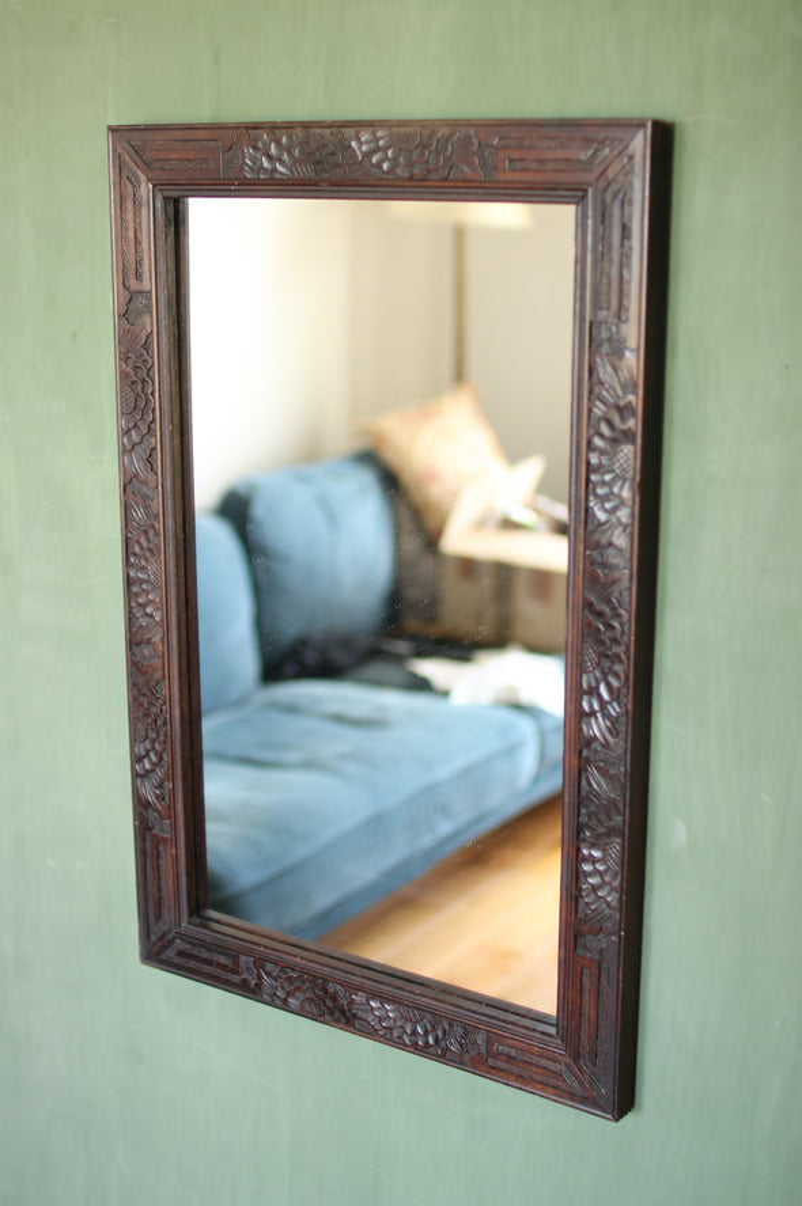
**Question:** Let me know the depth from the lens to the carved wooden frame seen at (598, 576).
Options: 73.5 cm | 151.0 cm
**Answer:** 151.0 cm

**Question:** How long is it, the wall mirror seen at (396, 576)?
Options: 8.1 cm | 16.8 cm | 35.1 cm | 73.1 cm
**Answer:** 73.1 cm

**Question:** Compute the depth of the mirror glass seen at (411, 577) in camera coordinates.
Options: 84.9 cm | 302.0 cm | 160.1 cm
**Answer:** 160.1 cm

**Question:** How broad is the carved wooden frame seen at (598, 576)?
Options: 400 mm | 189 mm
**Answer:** 400 mm

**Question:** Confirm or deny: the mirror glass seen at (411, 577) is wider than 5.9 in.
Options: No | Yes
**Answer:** Yes

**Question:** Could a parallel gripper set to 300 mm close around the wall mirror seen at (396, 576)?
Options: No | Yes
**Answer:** No

